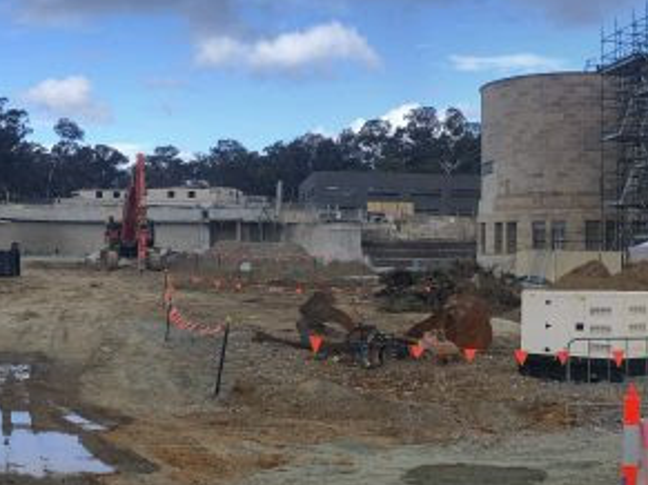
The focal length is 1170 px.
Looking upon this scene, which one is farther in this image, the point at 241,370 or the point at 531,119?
the point at 531,119

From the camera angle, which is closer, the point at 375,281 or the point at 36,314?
the point at 36,314

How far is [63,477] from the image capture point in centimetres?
1078

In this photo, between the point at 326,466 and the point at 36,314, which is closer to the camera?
the point at 326,466

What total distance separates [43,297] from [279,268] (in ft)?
93.4

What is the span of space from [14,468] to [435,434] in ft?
16.0

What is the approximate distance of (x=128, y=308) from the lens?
32454mm

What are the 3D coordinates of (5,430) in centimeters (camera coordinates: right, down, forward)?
(-369, 218, 1341)

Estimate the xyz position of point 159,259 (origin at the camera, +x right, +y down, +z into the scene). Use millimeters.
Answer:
(-9066, 925, 63713)

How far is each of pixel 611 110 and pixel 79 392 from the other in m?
59.6

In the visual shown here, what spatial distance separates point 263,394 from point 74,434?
12.4ft

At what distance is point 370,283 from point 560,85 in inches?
1028

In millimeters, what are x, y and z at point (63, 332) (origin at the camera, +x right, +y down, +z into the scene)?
(-5644, 1952, 25090)

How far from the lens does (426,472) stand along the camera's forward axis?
11006 millimetres

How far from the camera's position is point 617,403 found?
50.9ft

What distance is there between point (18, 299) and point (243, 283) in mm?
14850

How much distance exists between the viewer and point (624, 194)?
225 ft

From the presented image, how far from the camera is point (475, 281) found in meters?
41.1

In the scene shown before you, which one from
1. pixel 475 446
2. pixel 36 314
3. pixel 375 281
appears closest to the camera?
pixel 475 446

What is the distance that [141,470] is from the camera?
36.8 feet

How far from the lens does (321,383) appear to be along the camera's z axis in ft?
55.5

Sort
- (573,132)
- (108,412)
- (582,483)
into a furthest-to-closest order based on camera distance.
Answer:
(573,132)
(108,412)
(582,483)

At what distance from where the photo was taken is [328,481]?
10656mm
